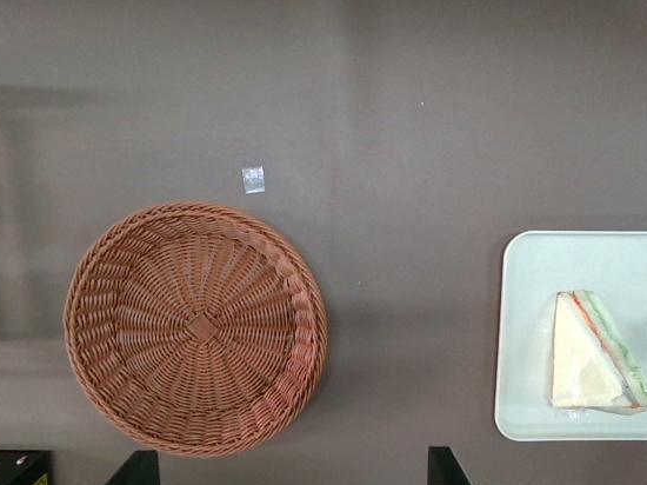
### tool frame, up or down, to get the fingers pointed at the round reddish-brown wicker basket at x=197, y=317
down

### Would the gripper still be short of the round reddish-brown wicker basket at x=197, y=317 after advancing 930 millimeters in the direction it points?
nope

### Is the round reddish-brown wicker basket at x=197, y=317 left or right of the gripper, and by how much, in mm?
left: 140 millimeters

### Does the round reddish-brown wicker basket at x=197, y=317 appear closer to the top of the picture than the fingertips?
yep

